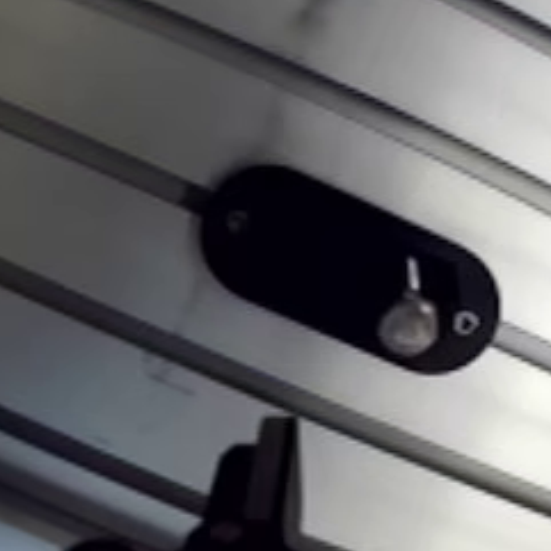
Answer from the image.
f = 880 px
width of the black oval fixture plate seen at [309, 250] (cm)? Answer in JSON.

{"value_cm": 4.4}

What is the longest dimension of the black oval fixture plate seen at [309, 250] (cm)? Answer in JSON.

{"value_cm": 10.4}

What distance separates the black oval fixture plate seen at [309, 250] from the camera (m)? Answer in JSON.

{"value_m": 0.280}

